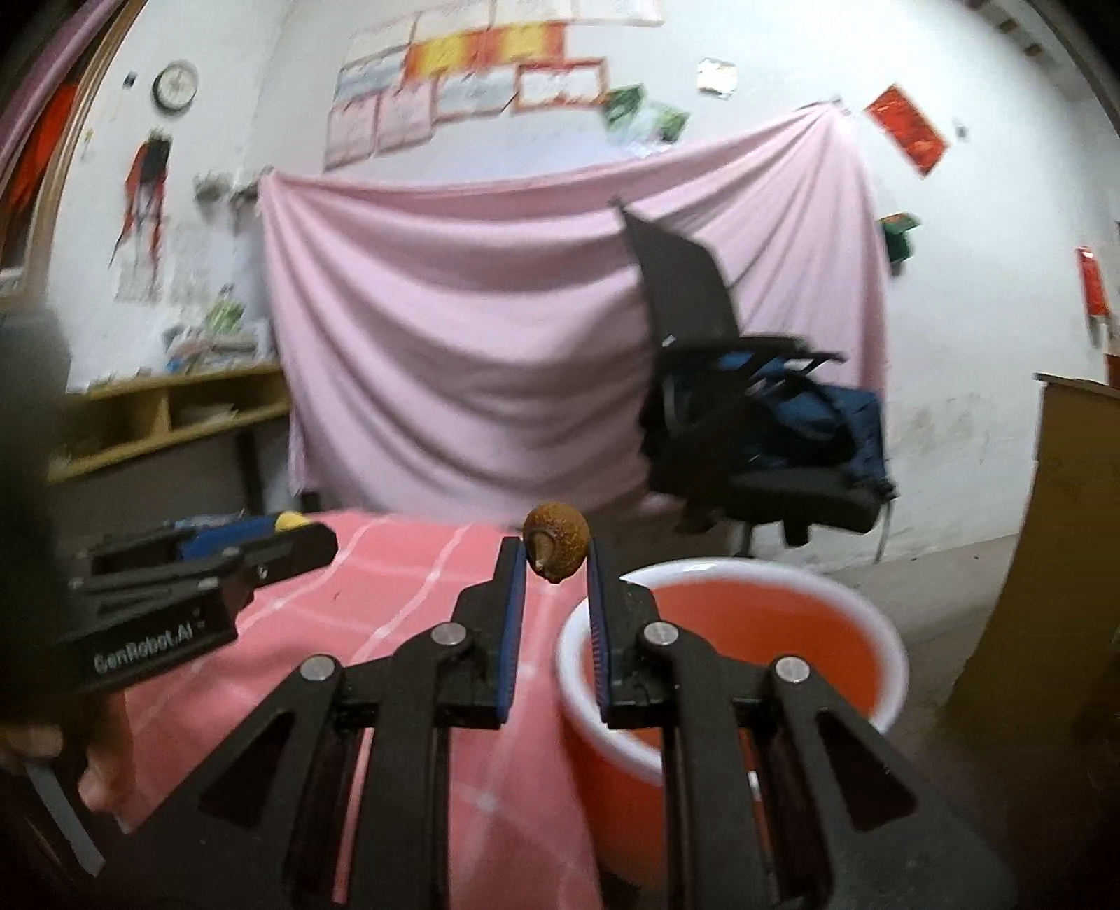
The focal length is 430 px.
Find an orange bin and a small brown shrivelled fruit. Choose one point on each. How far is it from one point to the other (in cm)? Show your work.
Orange bin: pixel (743, 631), depth ≈ 37.4 cm
Small brown shrivelled fruit: pixel (555, 550), depth ≈ 11.4 cm
Difference across the image ≈ 24.9 cm
Depth difference = 37.4 − 11.4 = 26.0 cm
Total distance = √(difference across the image² + depth difference²) = √(24.9² + 26.0²) = 36.0 cm
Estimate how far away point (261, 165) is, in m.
1.082
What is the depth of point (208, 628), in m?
0.074
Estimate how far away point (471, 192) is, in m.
0.997
